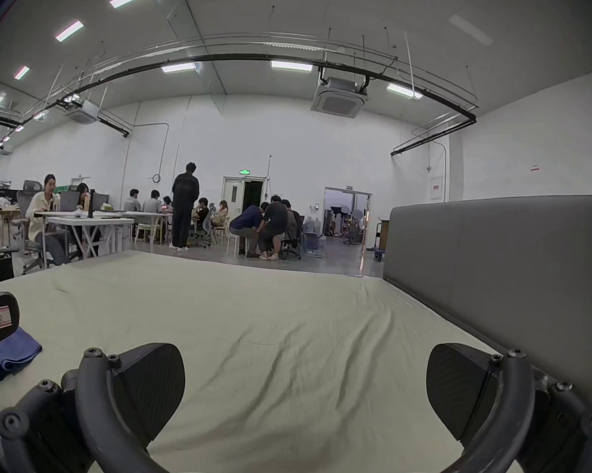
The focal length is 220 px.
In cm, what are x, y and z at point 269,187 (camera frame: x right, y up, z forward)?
(-90.9, 162.9, 709.6)

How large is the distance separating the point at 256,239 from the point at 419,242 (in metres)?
3.522

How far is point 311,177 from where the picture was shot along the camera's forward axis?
7168mm

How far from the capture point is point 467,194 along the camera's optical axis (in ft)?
19.644

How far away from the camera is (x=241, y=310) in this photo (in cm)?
73.9

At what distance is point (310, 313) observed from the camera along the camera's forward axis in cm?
77.2

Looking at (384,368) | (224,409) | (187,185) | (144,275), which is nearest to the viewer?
(224,409)

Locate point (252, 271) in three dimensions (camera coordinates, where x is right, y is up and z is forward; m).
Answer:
(-0.276, -0.218, 1.343)

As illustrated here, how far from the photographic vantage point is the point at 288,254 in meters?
4.992

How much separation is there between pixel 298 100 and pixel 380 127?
322.5 cm

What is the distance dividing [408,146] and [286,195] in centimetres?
443.4

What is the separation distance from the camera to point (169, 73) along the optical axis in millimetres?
4985

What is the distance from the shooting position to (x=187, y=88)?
6013 mm

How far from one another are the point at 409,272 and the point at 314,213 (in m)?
6.251

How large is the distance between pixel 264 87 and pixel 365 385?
816.7 centimetres

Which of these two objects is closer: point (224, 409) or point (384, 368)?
point (224, 409)

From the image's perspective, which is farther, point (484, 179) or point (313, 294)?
point (484, 179)

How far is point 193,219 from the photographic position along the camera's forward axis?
4.511 m

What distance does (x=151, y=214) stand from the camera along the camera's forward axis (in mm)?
2411

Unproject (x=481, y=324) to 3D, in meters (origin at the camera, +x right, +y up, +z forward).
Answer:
(0.650, -0.308, 0.528)

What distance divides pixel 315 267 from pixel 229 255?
1765mm

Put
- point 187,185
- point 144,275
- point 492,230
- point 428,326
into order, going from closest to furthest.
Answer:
point 492,230 → point 428,326 → point 144,275 → point 187,185

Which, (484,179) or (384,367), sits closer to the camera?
(384,367)
